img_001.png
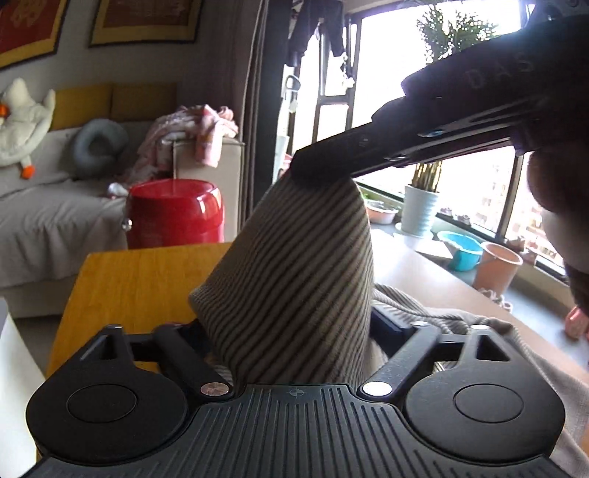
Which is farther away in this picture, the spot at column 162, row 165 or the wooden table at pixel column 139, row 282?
the spot at column 162, row 165
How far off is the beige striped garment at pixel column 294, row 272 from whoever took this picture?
~10.1 cm
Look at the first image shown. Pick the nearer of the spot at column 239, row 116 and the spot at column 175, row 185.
the spot at column 175, row 185
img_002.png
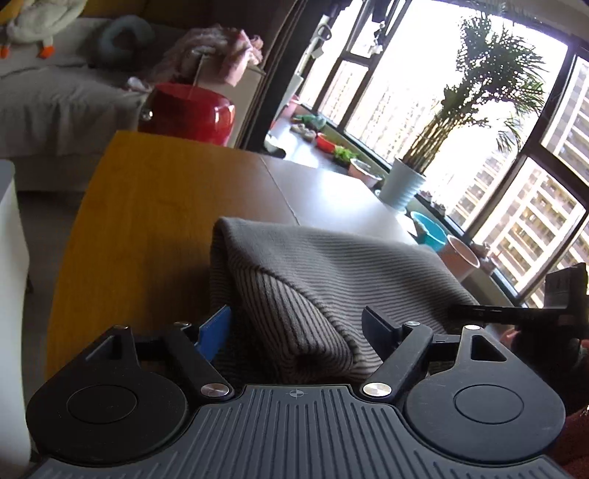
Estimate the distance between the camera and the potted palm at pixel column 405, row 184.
~193.6 cm
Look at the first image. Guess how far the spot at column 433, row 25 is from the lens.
~145.0 cm
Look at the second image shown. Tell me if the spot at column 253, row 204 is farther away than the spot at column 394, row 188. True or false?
false
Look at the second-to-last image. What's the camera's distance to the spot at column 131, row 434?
~4.0 cm
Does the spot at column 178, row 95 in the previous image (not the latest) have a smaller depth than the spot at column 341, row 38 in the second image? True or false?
true
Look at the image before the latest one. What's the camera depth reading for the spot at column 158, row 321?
~23.7 cm
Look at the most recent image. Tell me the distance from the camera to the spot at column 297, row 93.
~382.7 cm
